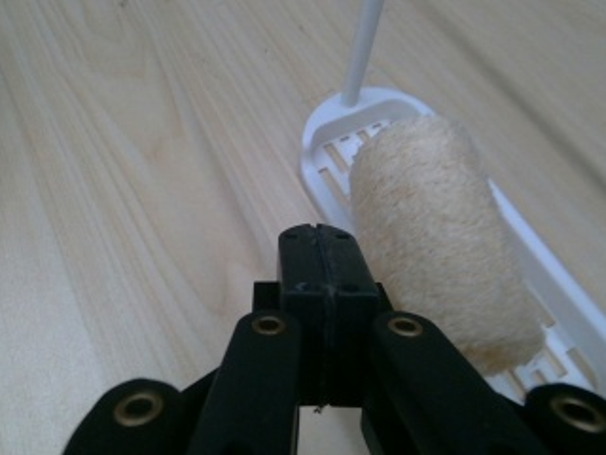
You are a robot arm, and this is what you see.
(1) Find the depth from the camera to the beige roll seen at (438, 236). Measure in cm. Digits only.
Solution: 12.1
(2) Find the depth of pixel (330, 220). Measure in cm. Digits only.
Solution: 17.7
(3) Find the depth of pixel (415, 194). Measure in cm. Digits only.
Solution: 12.5
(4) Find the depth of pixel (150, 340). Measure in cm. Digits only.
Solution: 15.2
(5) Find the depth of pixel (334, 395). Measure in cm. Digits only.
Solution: 7.6
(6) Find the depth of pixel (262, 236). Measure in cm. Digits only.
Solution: 17.4
